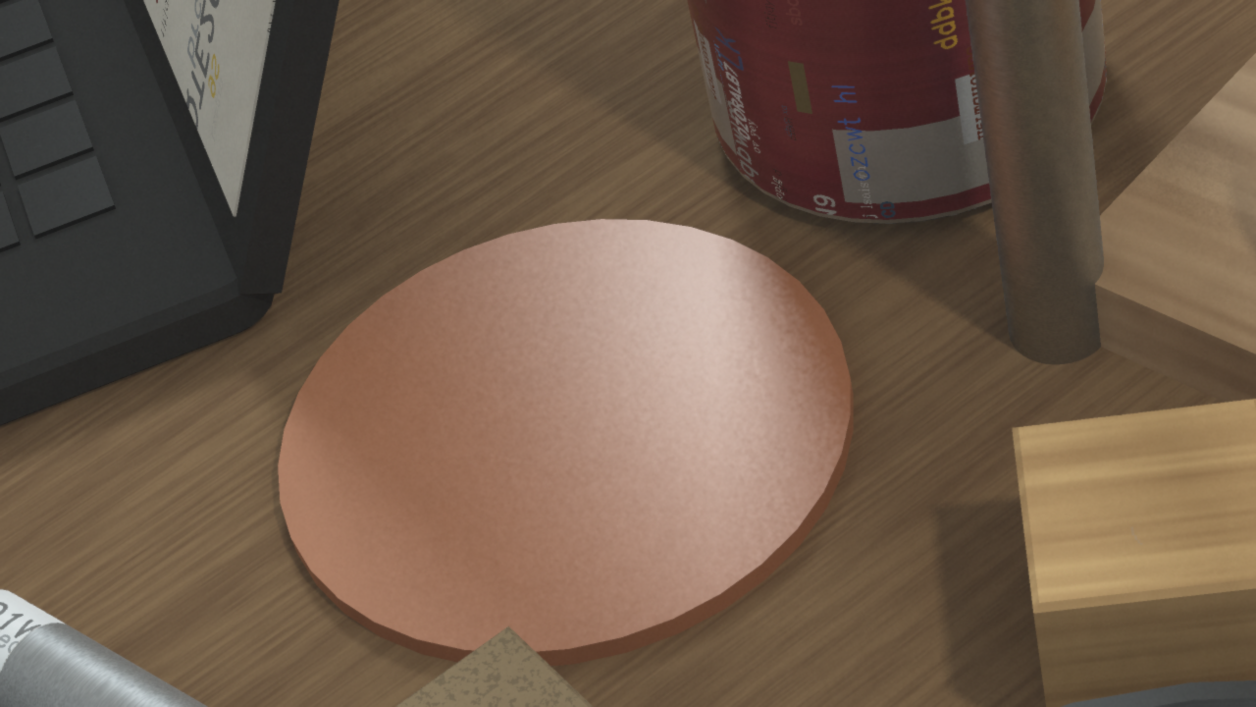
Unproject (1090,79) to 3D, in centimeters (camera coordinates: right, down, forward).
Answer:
(8.3, -4.9, 53.9)

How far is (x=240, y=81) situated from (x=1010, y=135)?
5.70 inches

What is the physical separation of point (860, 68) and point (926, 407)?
5.9 cm

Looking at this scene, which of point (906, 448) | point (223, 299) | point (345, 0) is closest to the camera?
point (906, 448)

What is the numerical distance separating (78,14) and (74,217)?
6.4cm

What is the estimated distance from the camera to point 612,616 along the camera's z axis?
48.5 centimetres

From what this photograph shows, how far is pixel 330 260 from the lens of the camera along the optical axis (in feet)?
1.85

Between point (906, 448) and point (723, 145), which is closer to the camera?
point (906, 448)

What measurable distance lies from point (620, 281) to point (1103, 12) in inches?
4.37

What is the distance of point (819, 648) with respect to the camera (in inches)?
18.80

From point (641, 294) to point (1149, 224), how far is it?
0.299 feet

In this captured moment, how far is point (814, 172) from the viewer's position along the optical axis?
53.3cm

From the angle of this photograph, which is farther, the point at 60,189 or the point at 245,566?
the point at 60,189

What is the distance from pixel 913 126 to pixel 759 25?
3.2cm

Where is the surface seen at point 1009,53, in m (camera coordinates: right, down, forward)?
(0.059, -0.046, 0.462)

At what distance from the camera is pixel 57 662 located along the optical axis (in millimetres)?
480

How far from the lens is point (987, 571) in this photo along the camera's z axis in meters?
0.48

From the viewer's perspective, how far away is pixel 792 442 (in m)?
0.50

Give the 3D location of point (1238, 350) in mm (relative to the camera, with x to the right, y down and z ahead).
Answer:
(99, -1, 486)

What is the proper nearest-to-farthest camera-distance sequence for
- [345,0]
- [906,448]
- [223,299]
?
[906,448]
[223,299]
[345,0]

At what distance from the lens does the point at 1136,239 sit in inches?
19.95

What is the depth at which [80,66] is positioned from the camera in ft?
1.96
